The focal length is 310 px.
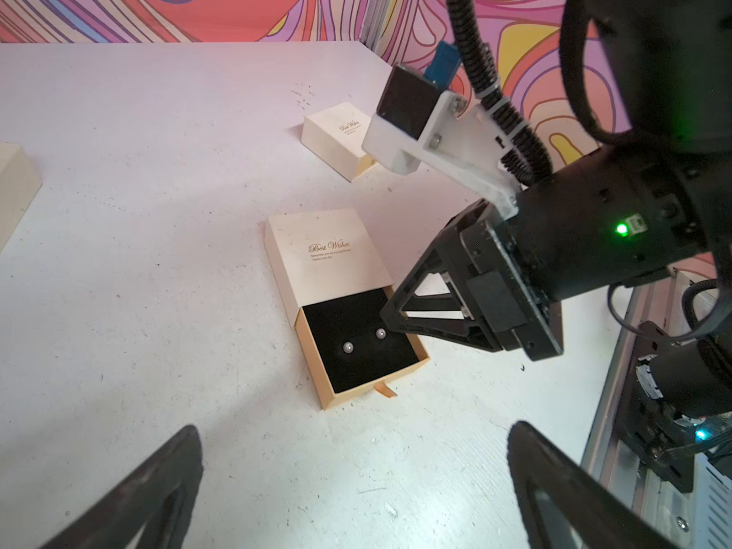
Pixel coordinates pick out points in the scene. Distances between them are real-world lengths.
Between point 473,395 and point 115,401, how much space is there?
10.71 inches

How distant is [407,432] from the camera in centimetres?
24.2

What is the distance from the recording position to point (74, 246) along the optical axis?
0.230 meters

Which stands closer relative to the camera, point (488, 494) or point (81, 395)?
point (81, 395)

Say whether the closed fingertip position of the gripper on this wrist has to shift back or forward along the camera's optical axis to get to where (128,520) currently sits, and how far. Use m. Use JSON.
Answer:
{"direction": "back", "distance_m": 0.031}

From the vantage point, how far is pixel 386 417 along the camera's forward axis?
0.798 ft

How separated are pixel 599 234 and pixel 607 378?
11.63 inches

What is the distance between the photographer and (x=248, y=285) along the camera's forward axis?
264 mm

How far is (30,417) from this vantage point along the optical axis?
0.170 metres

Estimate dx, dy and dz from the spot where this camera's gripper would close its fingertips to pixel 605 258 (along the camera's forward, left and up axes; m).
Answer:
(0.043, -0.108, 0.056)

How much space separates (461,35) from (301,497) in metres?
0.253

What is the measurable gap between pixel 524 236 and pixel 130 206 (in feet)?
1.025

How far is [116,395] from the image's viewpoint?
0.621 feet

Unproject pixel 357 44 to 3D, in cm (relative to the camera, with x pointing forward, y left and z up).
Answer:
(68.1, 1.9, 48.3)

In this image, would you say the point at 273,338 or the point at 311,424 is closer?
the point at 311,424

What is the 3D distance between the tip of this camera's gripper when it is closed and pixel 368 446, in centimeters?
14.8

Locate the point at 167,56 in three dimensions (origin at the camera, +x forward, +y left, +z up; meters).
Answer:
(0.416, 0.281, 0.289)

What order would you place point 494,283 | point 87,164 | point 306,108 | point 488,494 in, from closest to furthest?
point 494,283, point 488,494, point 87,164, point 306,108

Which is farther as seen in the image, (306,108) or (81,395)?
(306,108)

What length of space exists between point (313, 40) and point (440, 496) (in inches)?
29.98

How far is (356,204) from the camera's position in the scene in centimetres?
37.2

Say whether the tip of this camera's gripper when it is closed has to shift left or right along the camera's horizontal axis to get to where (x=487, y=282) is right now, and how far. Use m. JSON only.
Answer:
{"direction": "right", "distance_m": 0.059}

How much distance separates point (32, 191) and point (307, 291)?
9.39 inches

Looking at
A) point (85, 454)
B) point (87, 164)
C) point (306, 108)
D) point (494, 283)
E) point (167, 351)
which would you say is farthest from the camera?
point (306, 108)

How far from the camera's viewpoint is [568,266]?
145mm

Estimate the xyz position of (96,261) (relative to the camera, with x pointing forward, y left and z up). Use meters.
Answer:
(0.229, 0.211, 0.009)

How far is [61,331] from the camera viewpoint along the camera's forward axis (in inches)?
7.78
